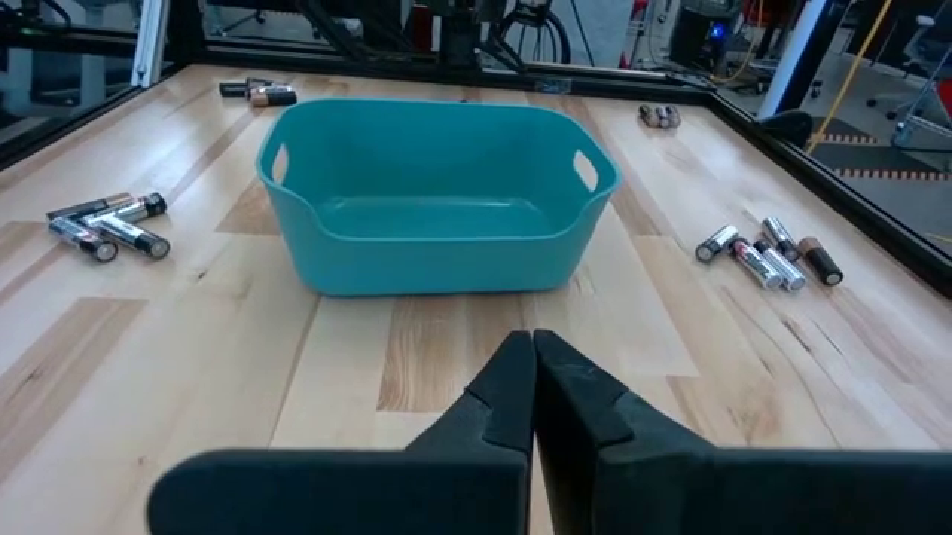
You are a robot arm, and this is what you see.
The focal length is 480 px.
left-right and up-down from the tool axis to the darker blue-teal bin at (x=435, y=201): 5 cm left / 3 cm down
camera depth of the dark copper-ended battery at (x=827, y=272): 35 cm
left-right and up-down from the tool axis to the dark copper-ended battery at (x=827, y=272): 25 cm right / 7 cm down
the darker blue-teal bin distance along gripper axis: 30 cm
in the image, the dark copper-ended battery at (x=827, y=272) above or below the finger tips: above
